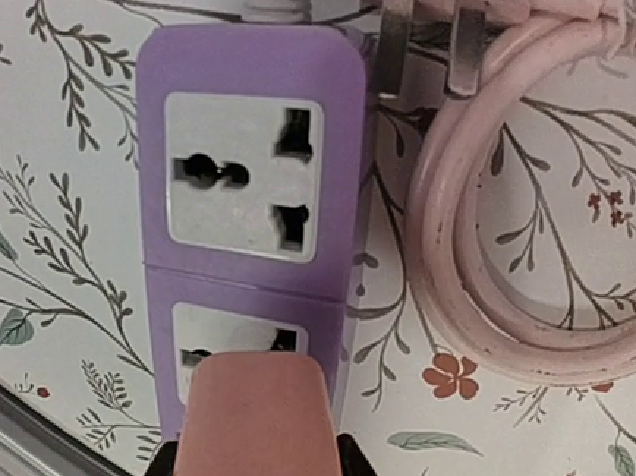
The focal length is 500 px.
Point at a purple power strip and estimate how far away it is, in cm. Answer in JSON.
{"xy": [311, 65], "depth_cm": 9.1}
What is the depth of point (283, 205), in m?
0.103
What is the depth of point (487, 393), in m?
0.131
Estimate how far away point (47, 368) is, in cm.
19.3
